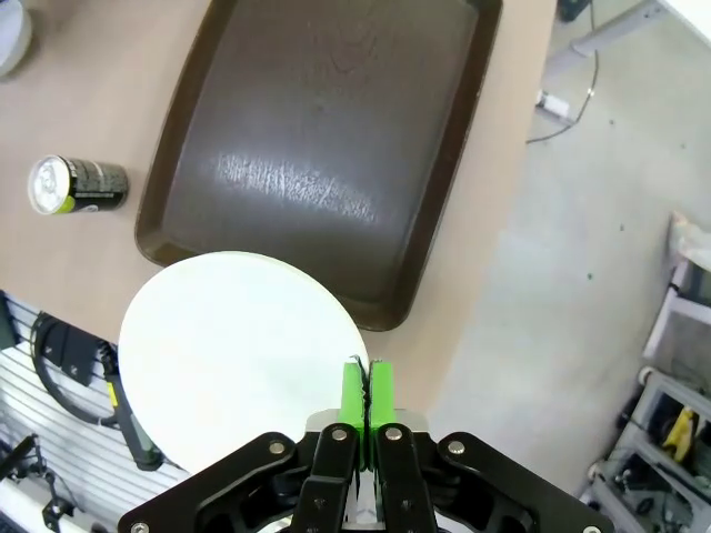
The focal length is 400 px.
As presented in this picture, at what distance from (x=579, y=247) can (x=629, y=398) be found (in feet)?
2.55

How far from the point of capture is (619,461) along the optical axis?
135.5 cm

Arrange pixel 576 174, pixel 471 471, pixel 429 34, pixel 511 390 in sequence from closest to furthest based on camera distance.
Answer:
pixel 471 471 < pixel 429 34 < pixel 576 174 < pixel 511 390

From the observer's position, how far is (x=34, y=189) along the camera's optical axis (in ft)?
0.88

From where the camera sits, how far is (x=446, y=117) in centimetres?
37.9

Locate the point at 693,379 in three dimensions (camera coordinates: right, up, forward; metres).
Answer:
(1.662, -0.516, 1.439)

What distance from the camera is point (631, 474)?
50.10 inches

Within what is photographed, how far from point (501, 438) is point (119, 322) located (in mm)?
1484

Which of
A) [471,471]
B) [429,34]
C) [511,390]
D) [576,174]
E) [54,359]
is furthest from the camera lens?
[511,390]

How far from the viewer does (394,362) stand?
0.42m

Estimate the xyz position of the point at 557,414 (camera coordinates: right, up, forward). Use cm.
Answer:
(82.7, -57.8, 145.4)

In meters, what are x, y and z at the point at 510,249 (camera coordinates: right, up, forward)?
(0.534, 0.087, 1.329)

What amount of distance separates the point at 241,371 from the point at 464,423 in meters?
1.46

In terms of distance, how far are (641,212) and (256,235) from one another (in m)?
1.56

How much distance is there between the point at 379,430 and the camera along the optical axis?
0.11 m

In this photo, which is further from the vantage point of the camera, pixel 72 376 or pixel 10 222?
pixel 72 376

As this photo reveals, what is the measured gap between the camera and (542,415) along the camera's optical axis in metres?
1.45

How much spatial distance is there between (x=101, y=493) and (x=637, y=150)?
6.520ft

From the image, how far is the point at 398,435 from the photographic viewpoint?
0.10m

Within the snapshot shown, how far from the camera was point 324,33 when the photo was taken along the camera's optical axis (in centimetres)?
35.8

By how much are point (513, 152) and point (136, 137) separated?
15.83 inches

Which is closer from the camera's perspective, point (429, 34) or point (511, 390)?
point (429, 34)
